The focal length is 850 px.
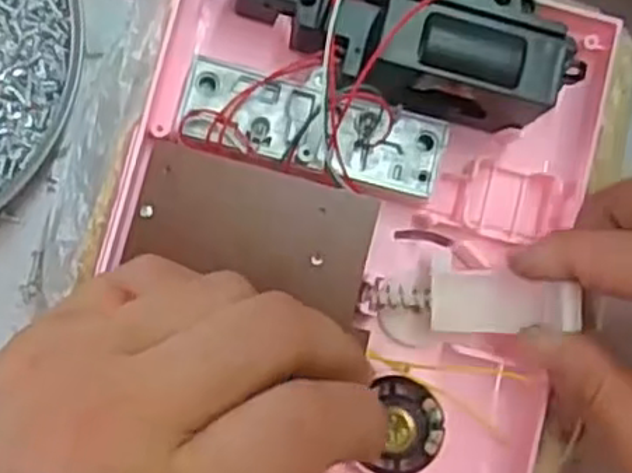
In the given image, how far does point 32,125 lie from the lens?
25.5 centimetres

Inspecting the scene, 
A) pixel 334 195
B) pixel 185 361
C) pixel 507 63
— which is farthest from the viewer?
pixel 334 195

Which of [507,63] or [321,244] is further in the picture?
[321,244]

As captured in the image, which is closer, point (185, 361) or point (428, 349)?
point (185, 361)

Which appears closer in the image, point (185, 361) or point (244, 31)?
point (185, 361)

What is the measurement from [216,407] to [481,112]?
11.8cm

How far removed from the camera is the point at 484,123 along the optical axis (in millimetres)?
248

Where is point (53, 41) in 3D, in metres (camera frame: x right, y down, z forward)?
(-0.080, -0.060, 0.258)

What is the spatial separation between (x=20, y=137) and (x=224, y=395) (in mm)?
118

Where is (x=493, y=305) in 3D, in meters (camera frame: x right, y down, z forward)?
(0.050, 0.020, 0.242)

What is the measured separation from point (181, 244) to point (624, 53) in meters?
0.15

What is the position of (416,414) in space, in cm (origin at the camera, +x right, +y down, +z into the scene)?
(2.9, 5.1, 24.4)

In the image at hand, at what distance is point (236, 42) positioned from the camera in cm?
25.6

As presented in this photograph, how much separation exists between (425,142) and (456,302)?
0.05 meters

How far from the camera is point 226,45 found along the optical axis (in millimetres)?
255

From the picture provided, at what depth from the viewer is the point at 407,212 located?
260 mm

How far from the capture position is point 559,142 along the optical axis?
0.26 meters

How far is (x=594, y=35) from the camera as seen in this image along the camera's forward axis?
0.847 ft

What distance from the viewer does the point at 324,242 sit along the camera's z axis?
246 millimetres

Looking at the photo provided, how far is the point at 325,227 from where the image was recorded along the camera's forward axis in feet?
0.81

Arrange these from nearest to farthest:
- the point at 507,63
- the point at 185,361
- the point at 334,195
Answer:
the point at 185,361, the point at 507,63, the point at 334,195
